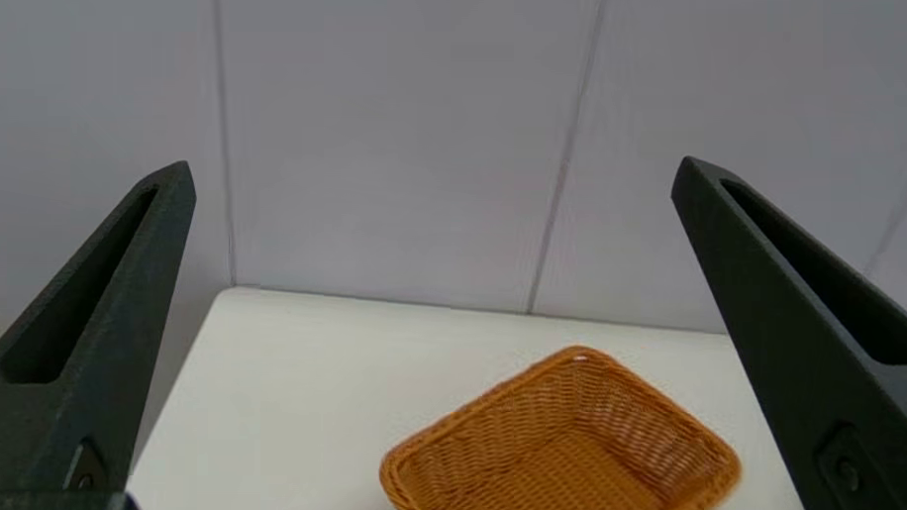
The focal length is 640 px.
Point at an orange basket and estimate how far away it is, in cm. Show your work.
Pixel: (569, 459)
Opposite edges: (396, 447), (722, 440)
Span in the image = √((722 - 396)² + (447 - 440)²) = 326 px
Physical span ≈ 30.1 cm
Distance = focal length · physical span / span in the image = 640 · 30.1 / 326 = 59.1 cm
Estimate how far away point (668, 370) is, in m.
0.789
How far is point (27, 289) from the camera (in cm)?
87.5
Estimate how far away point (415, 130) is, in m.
0.718
